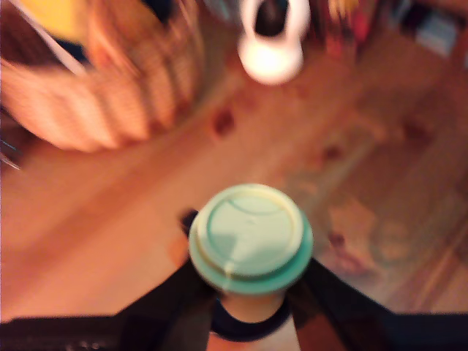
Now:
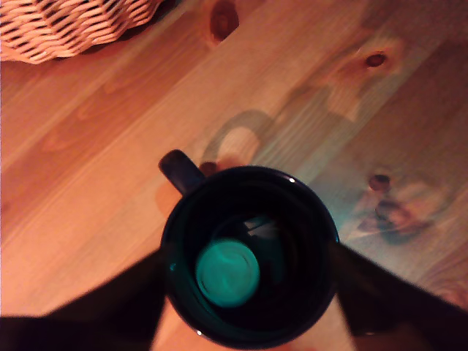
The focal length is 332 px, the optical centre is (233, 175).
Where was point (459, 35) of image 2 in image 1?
[390, 137]
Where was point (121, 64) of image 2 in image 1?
[149, 154]
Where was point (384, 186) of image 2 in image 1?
[340, 244]
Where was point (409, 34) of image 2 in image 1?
[354, 136]
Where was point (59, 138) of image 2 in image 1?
[101, 206]
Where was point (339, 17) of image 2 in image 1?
[305, 124]
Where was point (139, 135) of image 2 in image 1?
[161, 204]
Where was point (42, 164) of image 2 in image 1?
[87, 225]
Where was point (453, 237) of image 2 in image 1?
[393, 281]
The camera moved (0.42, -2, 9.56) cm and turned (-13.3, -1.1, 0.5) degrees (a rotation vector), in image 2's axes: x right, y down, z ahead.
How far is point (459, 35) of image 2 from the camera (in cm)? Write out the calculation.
In image 1: (390, 137)
Lens distortion: small
Without the rotation = (390, 137) rotated by (13.3, 1.1, -0.5) degrees = (406, 53)
Parallax in x = 406 − 459 = -53 px
Pixels from centre = 406 − 233 = 173 px
Depth = (focal length × move right − pixels from centre × move ahead) / parallax = (332 × 0.42 − 173 × 9.56) / (-53) = (139.44 − 1653.88) / (-53) = -1514.44 / (-53) = 28.6 cm
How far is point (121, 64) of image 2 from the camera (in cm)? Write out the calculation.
In image 1: (149, 154)
Lens distortion: small
Without the rotation = (149, 154) rotated by (13.3, 1.1, -0.5) degrees = (152, 75)
Parallax in x = 152 − 121 = 31 px
Pixels from centre = 152 − 233 = -81 px
Depth = (focal length × move right − pixels from centre × move ahead) / parallax = (332 × 0.42 − (-81) × 9.56) / 31 = (139.44 − (-774.36)) / 31 = 913.8 / 31 = 29.5 cm
